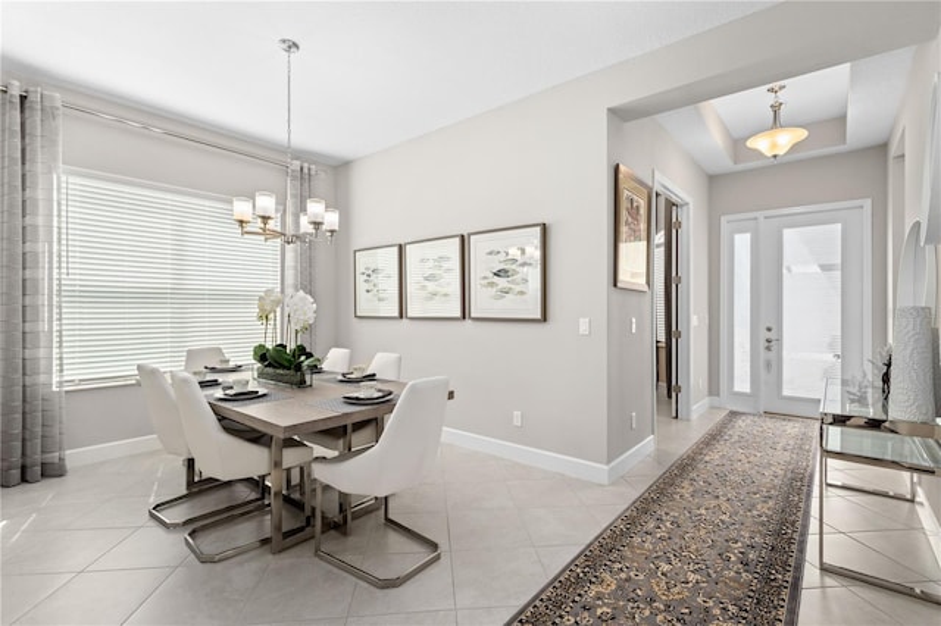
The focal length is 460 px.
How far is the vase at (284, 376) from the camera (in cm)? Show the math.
Opposite edges: (255, 374), (312, 379)
True size ≈ 36.2 cm
Size in pixels = √((312 − 255)² + (379 − 374)²) = 57 px
Distance = focal length × true size ÷ size in pixels = 460 × 36.2 ÷ 57 = 292.1 cm
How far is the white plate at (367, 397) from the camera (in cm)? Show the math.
Opposite edges: (342, 399), (393, 395)
True size ≈ 26.6 cm
Size in pixels = √((393 − 342)² + (399 − 395)²) = 51 px
Distance = focal length × true size ÷ size in pixels = 460 × 26.6 ÷ 51 = 239.9 cm
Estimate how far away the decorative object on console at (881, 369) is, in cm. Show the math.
Opposite edges: (887, 344), (887, 401)
True size ≈ 29.9 cm
Size in pixels = 401 − 344 = 57 px
Distance = focal length × true size ÷ size in pixels = 460 × 29.9 ÷ 57 = 241.3 cm
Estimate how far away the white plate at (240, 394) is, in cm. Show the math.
Opposite edges: (213, 396), (268, 394)
True size ≈ 29.6 cm
Size in pixels = √((268 − 213)² + (396 − 394)²) = 55 px
Distance = focal length × true size ÷ size in pixels = 460 × 29.6 ÷ 55 = 247.6 cm
